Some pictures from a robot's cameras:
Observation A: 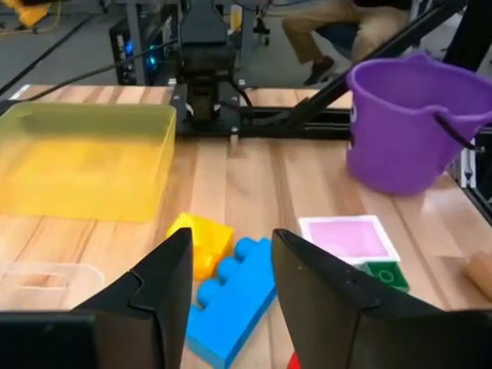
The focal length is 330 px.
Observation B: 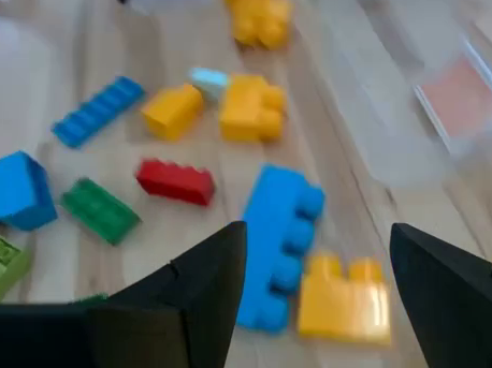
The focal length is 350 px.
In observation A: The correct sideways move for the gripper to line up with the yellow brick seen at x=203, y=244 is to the left.
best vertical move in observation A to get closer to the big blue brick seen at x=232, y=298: down
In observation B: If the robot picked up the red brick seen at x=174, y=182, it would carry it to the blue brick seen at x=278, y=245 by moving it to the right in the frame.
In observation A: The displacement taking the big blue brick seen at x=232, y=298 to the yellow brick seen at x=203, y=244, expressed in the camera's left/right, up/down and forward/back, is 27 millimetres to the left, 39 millimetres up and 51 millimetres forward.
